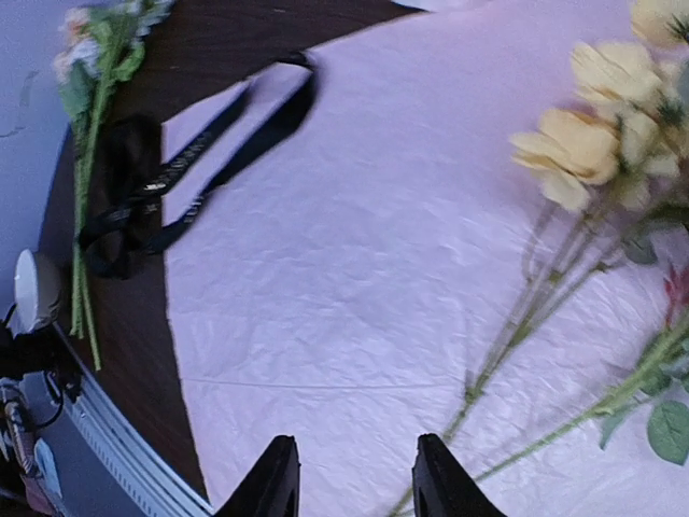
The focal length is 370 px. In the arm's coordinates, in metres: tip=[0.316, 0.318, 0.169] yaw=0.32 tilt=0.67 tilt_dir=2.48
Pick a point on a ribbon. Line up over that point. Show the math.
Ribbon: pixel (258, 141)
Spot straight below the gripper: (446, 366)
Offset right in the picture: about -0.131 m
Offset up in the picture: about 0.169 m
Picture right, in the arm's axes = (cos(yaw), sin(yaw)) = (cos(0.32), sin(0.32)) = (0.949, 0.315)
Picture up, in the arm's axes = (-sin(yaw), cos(yaw)) = (-0.315, 0.949)
Move = offset right * picture right + offset up * picture up = -0.131 * (0.949, 0.315) + 0.169 * (-0.315, 0.949) = (-0.178, 0.119) m
Target = tip + move = (0.316, 0.318) + (-0.178, 0.119) = (0.138, 0.437) m
Length of the move = sqrt((-0.178)^2 + 0.119^2) = 0.214 m
Lined up before moving (within 0.02 m)? 0.214 >= 0.02, so no
